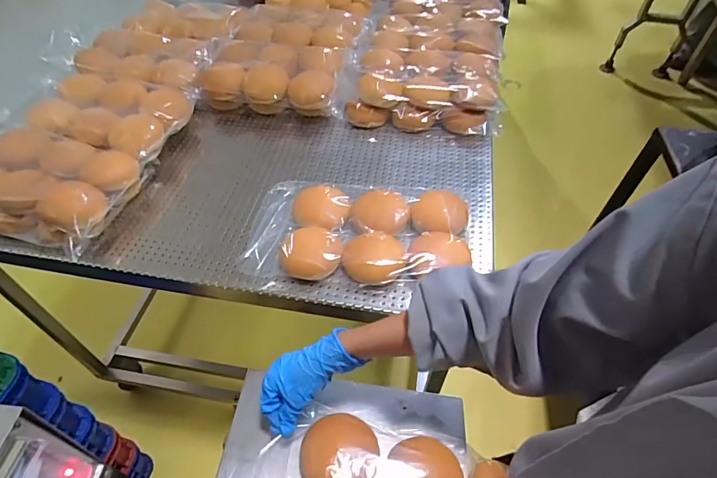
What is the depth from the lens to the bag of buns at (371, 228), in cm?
69.8
